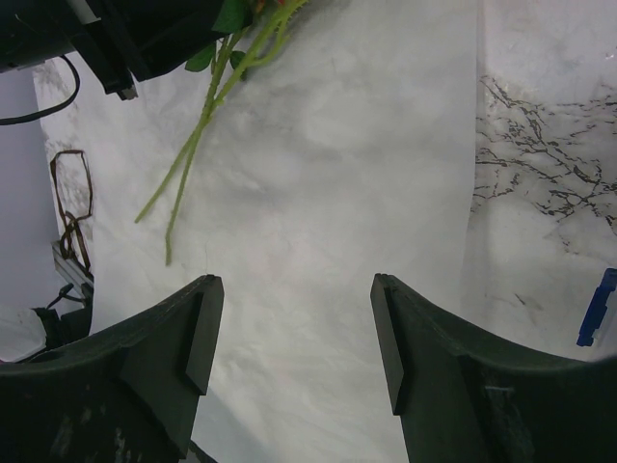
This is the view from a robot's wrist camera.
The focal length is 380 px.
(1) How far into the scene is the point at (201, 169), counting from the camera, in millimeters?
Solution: Around 368 millimeters.
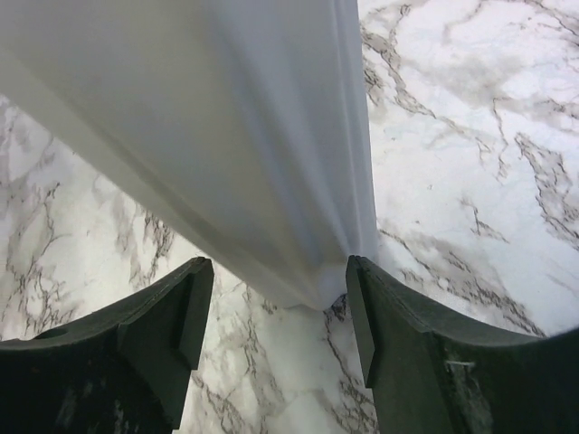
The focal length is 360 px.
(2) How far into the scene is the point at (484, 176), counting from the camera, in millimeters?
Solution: Around 216 millimeters.
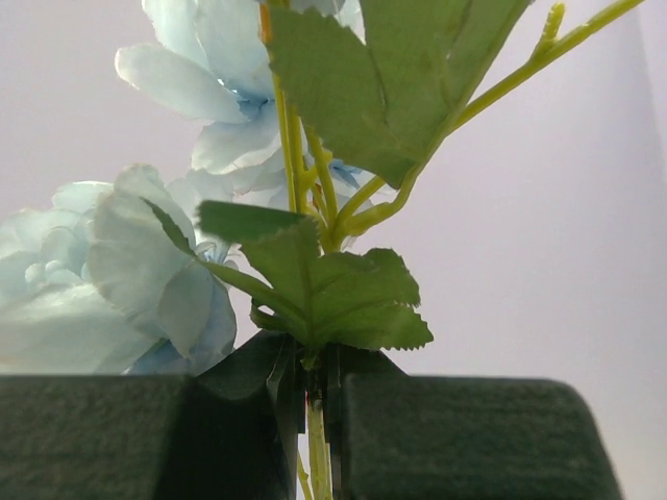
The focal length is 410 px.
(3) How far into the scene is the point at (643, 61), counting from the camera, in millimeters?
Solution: Around 640 millimeters.
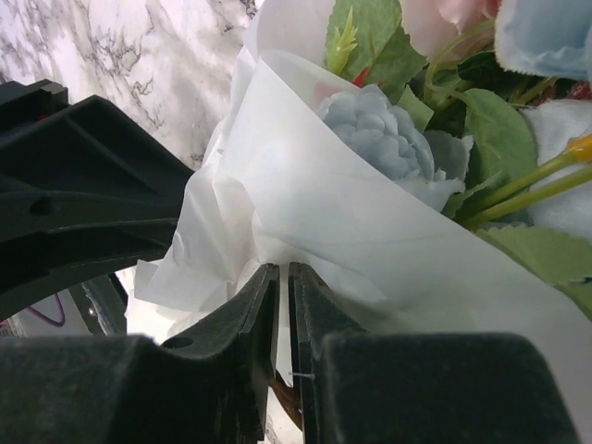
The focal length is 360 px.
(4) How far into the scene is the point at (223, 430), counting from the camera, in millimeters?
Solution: Around 68 millimeters.
